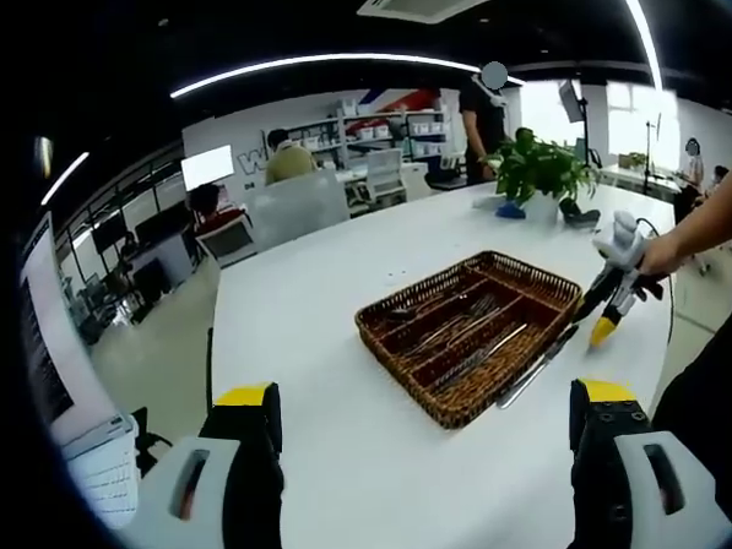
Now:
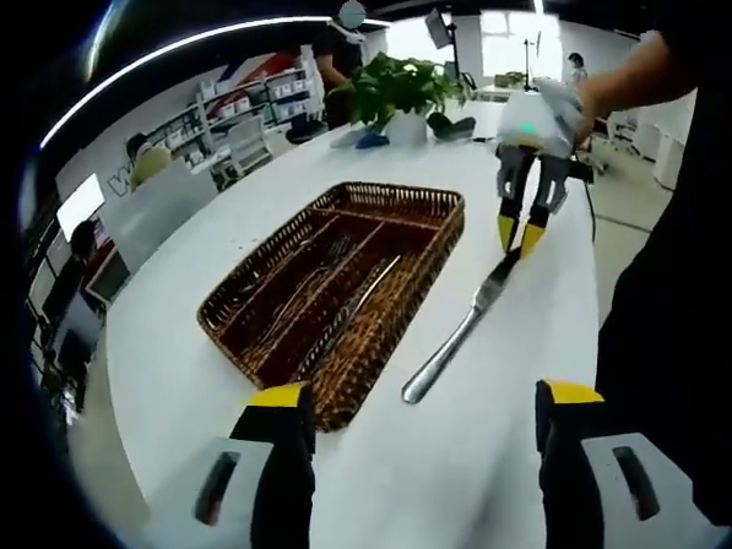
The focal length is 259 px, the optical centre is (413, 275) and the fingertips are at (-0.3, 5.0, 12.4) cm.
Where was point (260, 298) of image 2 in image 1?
[418, 324]
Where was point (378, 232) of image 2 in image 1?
[517, 302]
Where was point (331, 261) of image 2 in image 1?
[473, 312]
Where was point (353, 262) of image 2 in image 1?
[496, 320]
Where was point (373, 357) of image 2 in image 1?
[495, 389]
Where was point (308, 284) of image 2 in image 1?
[454, 325]
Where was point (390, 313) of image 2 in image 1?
[517, 363]
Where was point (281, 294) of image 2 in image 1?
[431, 325]
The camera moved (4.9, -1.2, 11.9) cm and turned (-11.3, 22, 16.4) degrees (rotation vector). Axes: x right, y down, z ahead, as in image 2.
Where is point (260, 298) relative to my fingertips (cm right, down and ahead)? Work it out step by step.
Match in image 1: (418, 324)
Lens distortion: too large to triangulate
Depth by eye ≈ 27.8 cm
Right of the camera ≈ -18.9 cm
Down from the camera ≈ 2.8 cm
Offset = (right, down, depth) - fingertips = (-18.9, 2.8, 27.8) - (-0.3, 5.0, 12.4) = (-18.6, -2.2, 15.4) cm
Would the fingertips close on that exact spot? no
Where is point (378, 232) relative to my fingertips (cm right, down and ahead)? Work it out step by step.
Match in image 1: (517, 302)
Lens distortion: too large to triangulate
Depth by eye ≈ 33.5 cm
Right of the camera ≈ -4.7 cm
Down from the camera ≈ -5.7 cm
Offset = (right, down, depth) - fingertips = (-4.7, -5.7, 33.5) - (-0.3, 5.0, 12.4) = (-4.4, -10.7, 21.1) cm
Would the fingertips close on that exact spot? no
